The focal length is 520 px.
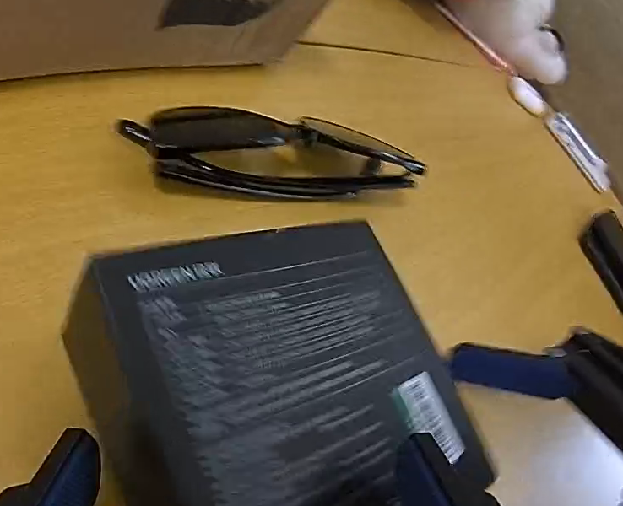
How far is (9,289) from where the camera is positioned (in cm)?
13.5

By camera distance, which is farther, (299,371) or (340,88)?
(340,88)

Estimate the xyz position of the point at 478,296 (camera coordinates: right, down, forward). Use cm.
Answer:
(9.0, 2.2, 26.9)

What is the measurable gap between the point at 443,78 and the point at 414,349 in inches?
13.99

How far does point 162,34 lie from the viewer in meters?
0.203

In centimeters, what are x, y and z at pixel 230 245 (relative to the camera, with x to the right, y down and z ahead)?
(-2.0, -0.2, 12.5)

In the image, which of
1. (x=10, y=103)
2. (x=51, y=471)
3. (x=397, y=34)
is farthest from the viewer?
(x=397, y=34)

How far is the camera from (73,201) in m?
0.164

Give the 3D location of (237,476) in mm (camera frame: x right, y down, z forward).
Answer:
(-14, 45, 96)

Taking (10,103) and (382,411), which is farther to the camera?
(10,103)

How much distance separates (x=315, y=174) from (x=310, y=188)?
2.1 cm

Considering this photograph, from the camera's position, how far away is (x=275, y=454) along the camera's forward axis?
0.103 meters

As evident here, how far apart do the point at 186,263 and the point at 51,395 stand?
5.7 centimetres

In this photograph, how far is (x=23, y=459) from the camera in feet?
0.365

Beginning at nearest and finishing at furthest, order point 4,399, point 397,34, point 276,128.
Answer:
point 4,399 < point 276,128 < point 397,34

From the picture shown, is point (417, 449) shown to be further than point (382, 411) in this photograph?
No

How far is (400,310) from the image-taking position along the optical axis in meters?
0.150

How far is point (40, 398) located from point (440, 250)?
8.25 inches

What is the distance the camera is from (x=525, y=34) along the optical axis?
549mm

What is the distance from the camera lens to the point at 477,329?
253 mm

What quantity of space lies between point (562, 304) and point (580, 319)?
0.024m

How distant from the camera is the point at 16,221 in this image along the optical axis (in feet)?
0.484

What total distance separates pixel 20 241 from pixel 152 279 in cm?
6.7
